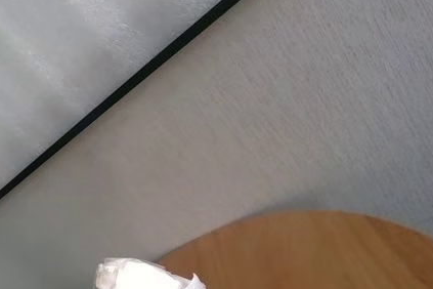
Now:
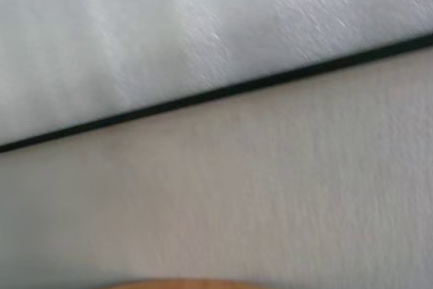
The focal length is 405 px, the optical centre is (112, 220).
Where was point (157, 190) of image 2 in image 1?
[139, 171]
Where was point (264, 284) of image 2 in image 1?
[264, 210]
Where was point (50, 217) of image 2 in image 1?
[63, 237]
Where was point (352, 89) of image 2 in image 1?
[252, 17]
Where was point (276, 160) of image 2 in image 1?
[222, 101]
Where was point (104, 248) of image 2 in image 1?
[120, 243]
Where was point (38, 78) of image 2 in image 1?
[2, 123]
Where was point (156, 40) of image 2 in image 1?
[80, 49]
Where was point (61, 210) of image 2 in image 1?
[70, 226]
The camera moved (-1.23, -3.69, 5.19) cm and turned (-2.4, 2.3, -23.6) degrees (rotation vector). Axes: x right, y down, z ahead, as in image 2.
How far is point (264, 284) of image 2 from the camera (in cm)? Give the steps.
In image 1: (264, 210)
Lens distortion: small
Without the rotation = (264, 210) rotated by (2.4, -2.3, 23.6) degrees = (241, 251)
Shift in y = 251 - 284 = -33 px
Pixels from centre = 251 - 220 = 31 px
Depth = (focal length · move down - pixels from centre · move ahead) / shift = (405 · (-3.69) - 31 · 5.19) / (-33) = (-1494.45 - 160.89) / (-33) = -1655.34 / (-33) = 50.2 cm
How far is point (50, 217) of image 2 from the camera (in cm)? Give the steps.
In image 1: (63, 237)
Lens distortion: small
Without the rotation = (63, 237) rotated by (2.4, -2.3, 23.6) degrees = (48, 196)
Shift in y = 196 - 217 = -21 px
Pixels from centre = 196 - 220 = -24 px
Depth = (focal length · move down - pixels from centre · move ahead) / shift = (405 · (-3.69) - (-24) · 5.19) / (-21) = (-1494.45 - (-124.56)) / (-21) = -1369.89 / (-21) = 65.2 cm
